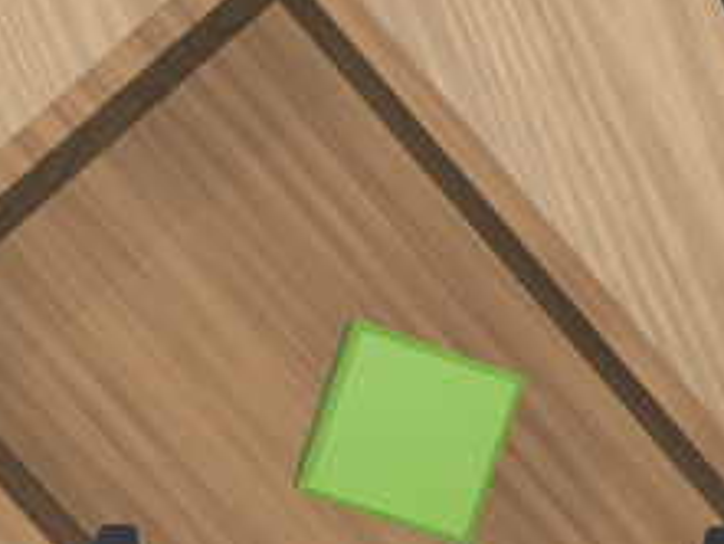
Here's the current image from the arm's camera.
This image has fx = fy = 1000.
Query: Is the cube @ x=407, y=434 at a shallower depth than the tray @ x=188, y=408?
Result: Yes.
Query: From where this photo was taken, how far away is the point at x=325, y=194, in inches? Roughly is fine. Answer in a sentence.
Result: In this image, the depth of the point at x=325, y=194 is roughly 7 in.
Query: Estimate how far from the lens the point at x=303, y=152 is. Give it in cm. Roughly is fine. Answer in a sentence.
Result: In camera coordinates, the point at x=303, y=152 has a depth of 17 cm.
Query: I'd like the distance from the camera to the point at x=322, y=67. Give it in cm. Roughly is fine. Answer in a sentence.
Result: The camera is separated from the point at x=322, y=67 by 17 cm.
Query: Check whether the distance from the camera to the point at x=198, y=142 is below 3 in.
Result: No.
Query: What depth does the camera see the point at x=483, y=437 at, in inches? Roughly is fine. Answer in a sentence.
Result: The point at x=483, y=437 has a depth from the camera of 6 in.
